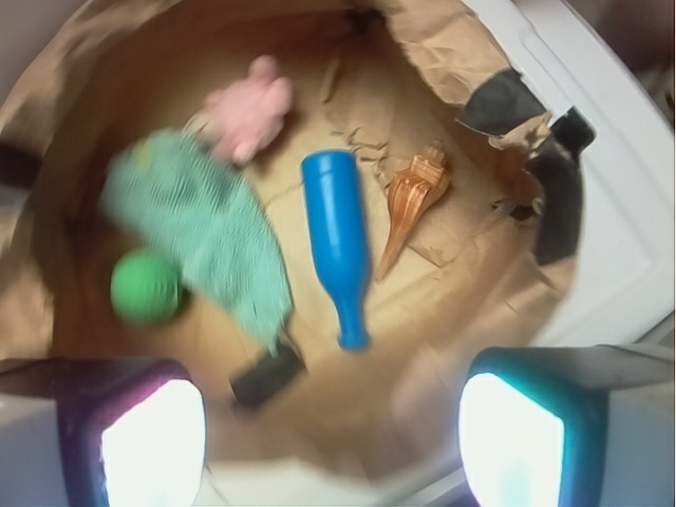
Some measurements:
### depth of the surface at (369, 355)
A) 10 centimeters
B) 20 centimeters
B

### How far is the surface at (289, 410) from where the picture was taken?
A) 20 centimeters
B) 67 centimeters
C) 37 centimeters
A

### How far does the surface at (299, 39) lie from the point of view of this shot?
A) 48 centimeters
B) 71 centimeters
C) 21 centimeters
D) 32 centimeters
C

